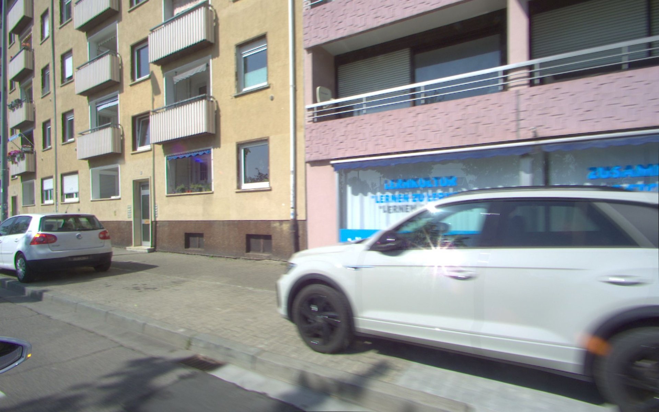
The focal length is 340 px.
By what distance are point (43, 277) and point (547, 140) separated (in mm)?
10985

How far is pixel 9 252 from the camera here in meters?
7.72

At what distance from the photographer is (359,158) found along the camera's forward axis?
7879 mm

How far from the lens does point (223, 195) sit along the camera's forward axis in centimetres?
1048

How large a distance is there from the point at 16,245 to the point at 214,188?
15.8 feet

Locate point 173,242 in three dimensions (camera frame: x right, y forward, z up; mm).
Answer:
(-5526, 11904, -1033)

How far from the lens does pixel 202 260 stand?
397 inches

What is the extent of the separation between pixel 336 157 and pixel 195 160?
740cm

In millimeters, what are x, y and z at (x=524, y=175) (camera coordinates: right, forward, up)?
(3822, 6603, 698)

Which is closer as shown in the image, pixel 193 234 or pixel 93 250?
pixel 93 250

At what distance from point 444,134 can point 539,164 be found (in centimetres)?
184

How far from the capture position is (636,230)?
2.20 m

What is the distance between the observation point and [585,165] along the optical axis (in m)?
6.11

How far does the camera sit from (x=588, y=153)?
20.0ft

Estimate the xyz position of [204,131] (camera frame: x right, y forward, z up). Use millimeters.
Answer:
(-3839, 10334, 2378)

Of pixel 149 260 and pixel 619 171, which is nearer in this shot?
pixel 619 171

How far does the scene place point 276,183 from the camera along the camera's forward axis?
9.35 metres

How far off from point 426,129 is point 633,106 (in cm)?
336

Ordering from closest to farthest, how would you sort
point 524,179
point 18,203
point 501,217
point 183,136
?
point 501,217
point 524,179
point 183,136
point 18,203

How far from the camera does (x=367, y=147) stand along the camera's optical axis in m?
7.83

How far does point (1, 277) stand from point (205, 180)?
6.43m

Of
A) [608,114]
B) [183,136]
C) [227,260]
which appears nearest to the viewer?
[608,114]

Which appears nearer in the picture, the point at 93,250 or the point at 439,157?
the point at 439,157
